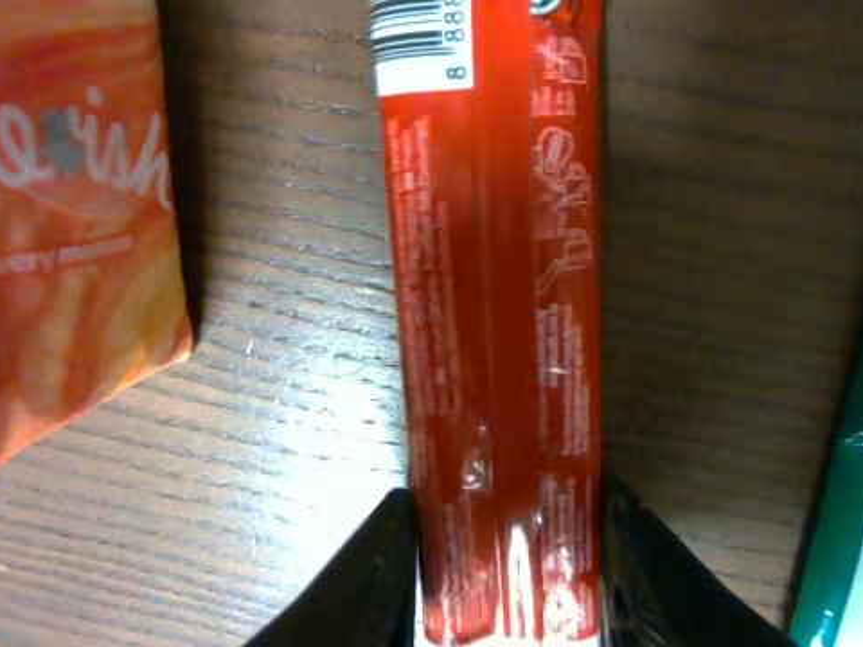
<question>Is the closest approach of the TCP's axis to the slim red stick packet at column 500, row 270 within 3 centimetres? Return JSON.</question>
<answer>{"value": false}</answer>
<question>What's the z-distance of the slim red stick packet from the camera, in cm? Roughly is fine. Return JSON.</question>
<answer>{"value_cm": 8}</answer>
